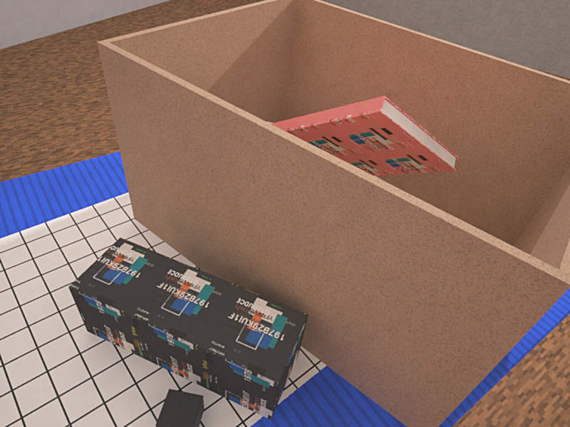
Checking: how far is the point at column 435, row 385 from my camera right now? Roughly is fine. 306 mm.
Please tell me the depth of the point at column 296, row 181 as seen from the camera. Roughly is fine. 291 mm.
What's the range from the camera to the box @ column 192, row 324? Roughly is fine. 330 mm.
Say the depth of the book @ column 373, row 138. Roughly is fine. 390 mm.
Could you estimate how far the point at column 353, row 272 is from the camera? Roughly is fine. 301 mm.
